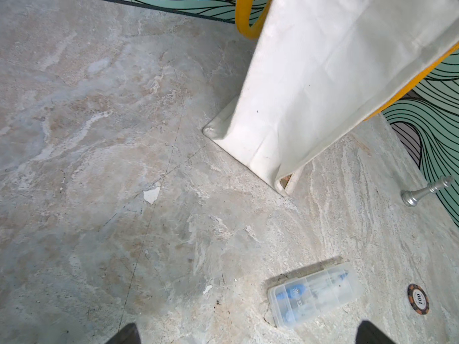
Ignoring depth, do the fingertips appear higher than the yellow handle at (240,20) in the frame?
No.

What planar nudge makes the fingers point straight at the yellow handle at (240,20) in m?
0.008 meters left and 0.142 meters up, roughly.

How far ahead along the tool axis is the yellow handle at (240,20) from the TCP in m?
The yellow handle at (240,20): 0.229 meters.

